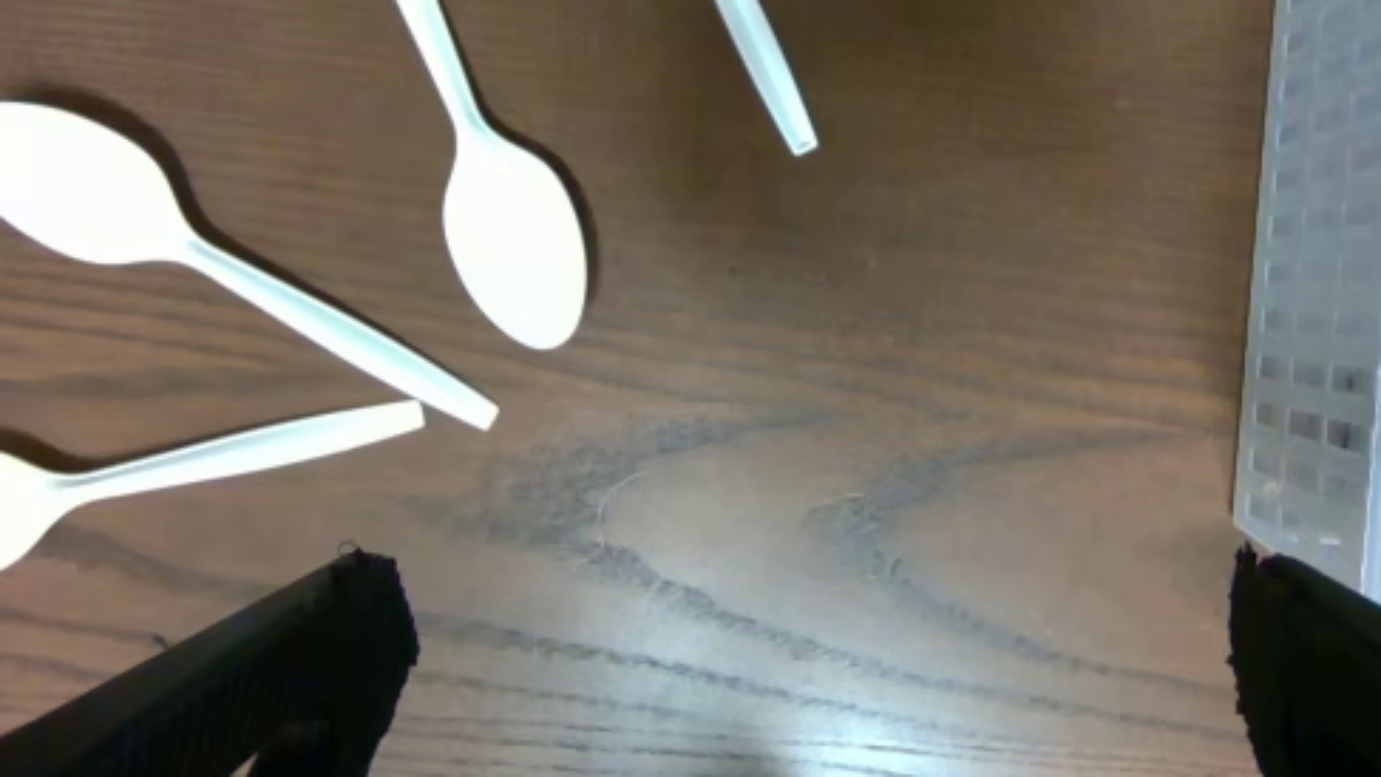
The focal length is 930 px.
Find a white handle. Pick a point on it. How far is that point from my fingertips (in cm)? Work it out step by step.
Where the fingertips would meet: at (804, 606), depth ≈ 9.5 cm
White handle: at (313, 319), depth ≈ 27.4 cm
Ahead = object depth - fingertip depth = 27.4 - 9.5 = 17.9 cm
Right of the fingertips ≈ -14.9 cm
Down from the fingertips ≈ -2.2 cm
Straight-line distance = √(ahead² + right² + down²) = √(17.9² + (-14.9)² + (-2.2)²) = 23.4 cm
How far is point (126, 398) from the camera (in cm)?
27.3
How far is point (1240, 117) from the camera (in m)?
0.284
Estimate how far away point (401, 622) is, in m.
0.097
